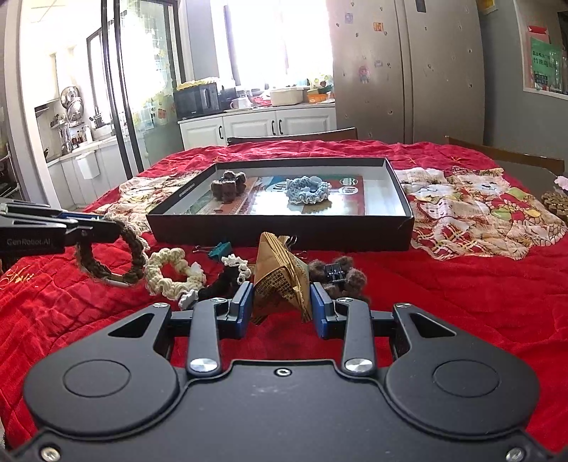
Is the spot at 370,232 nearer to the camera than the spot at 108,182, or the other way round?
spot at 370,232
I'd like to know which is nearer the camera: the spot at 70,108 or the spot at 191,64.
spot at 191,64
am i right that the spot at 95,57 is further from camera than the spot at 319,93
Yes.
What is the Euclidean distance between the spot at 191,64 and the spot at 95,57, in metres?
1.91
Calculate the distance from the spot at 319,93 to the spot at 108,182. Answer in metres.
2.34
how far between the spot at 70,108 and the spot at 178,65
Answer in metres.
2.09
Distance of the spot at 178,65 from the lens, in metres?
2.08
